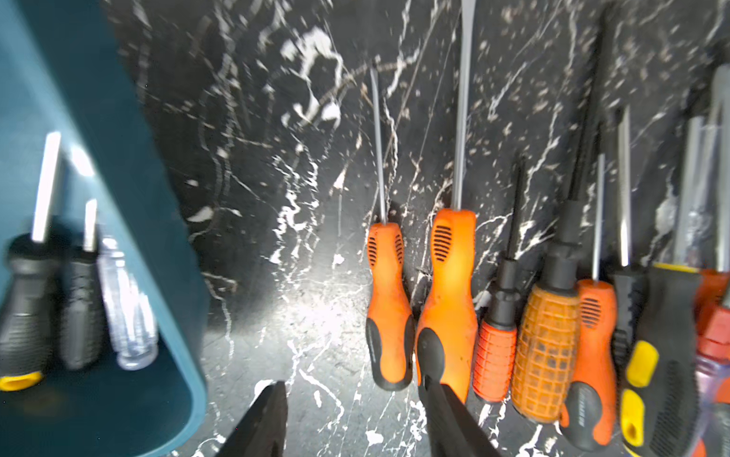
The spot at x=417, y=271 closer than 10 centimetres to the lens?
no

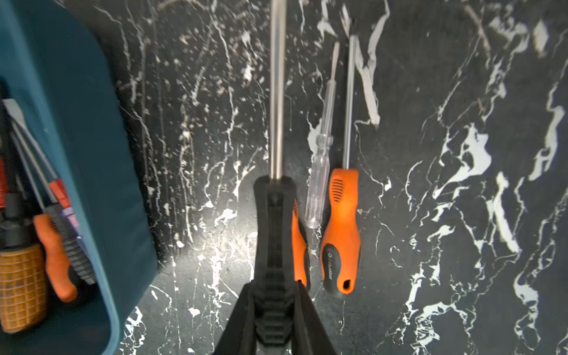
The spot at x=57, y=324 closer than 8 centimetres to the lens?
no

